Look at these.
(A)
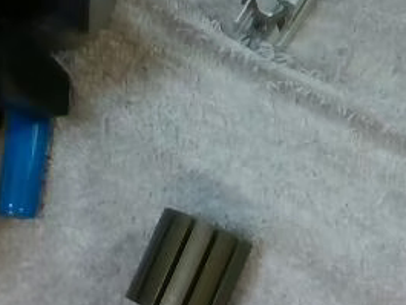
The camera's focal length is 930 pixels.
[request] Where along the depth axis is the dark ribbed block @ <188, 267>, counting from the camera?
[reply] about 368 millimetres
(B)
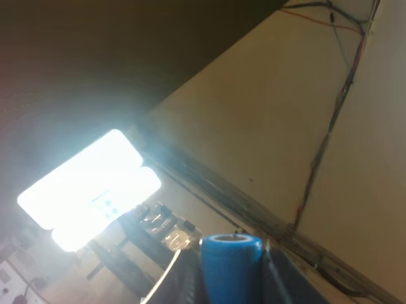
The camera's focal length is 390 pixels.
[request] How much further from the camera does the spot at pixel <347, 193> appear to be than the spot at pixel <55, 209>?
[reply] about 767 millimetres
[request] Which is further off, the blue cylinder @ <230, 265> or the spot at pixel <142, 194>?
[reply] the spot at pixel <142, 194>
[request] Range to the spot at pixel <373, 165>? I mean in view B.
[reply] about 1346 millimetres
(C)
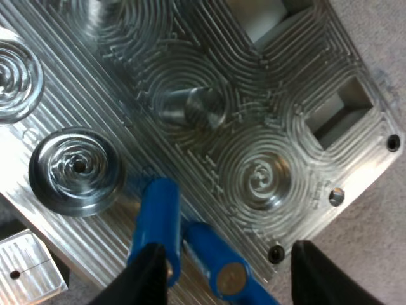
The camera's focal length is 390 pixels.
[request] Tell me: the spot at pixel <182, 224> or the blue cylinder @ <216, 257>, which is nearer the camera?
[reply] the blue cylinder @ <216, 257>
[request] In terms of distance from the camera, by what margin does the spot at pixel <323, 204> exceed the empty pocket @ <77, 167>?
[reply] about 46 millimetres
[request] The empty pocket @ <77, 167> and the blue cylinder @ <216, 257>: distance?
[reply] about 71 millimetres
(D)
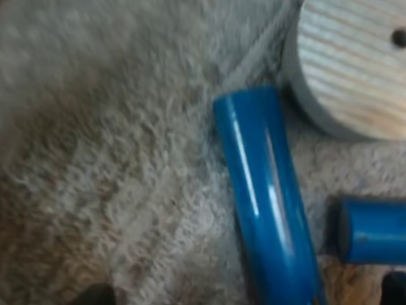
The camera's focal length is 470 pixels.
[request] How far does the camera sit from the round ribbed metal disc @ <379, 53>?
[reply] about 111 millimetres
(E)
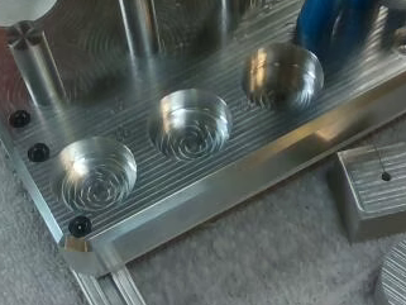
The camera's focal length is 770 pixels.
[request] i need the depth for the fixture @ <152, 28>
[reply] about 360 millimetres
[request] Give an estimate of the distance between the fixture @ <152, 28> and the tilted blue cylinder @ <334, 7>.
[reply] about 84 millimetres
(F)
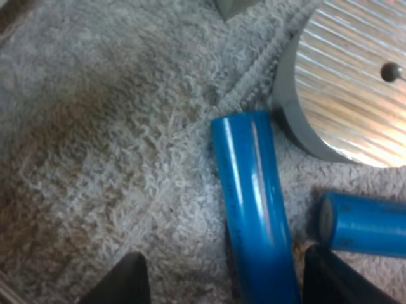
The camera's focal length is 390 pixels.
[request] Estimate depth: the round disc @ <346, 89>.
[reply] about 102 millimetres
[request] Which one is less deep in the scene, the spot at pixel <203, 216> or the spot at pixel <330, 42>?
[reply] the spot at pixel <330, 42>
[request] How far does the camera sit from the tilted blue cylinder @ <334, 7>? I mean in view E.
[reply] about 359 millimetres
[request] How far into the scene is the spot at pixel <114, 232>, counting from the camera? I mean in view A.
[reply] about 412 millimetres
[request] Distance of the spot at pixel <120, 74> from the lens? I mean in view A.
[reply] about 428 millimetres
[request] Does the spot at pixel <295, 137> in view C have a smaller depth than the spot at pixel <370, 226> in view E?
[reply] yes
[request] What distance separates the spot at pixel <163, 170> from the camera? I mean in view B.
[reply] about 1883 millimetres
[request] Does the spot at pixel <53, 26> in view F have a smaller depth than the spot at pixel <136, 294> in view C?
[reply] no
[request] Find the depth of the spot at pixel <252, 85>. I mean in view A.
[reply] about 415 millimetres
